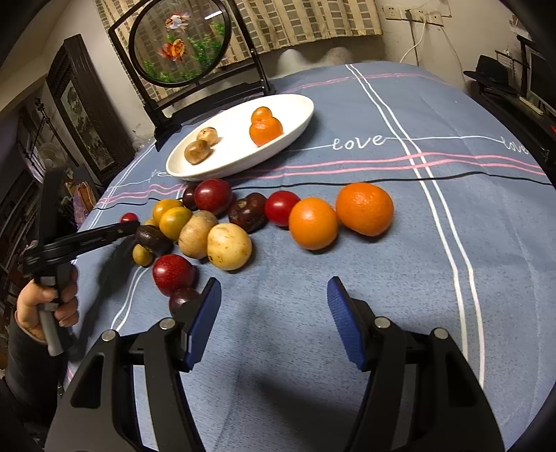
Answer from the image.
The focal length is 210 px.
Input: Does point (419, 289) appear deeper in the image than point (403, 122)? Reply YES or NO.
Output: NO.
Input: Which of point (332, 63) or point (129, 109) is the shorter distance from the camera?
Output: Point (332, 63).
Input: Does point (424, 267) appear closer to the camera than point (337, 248) in this picture? Reply YES or NO.
Output: YES.
Input: How much is the distance from point (424, 267) to point (403, 122)? Round it.
Output: 21 cm.
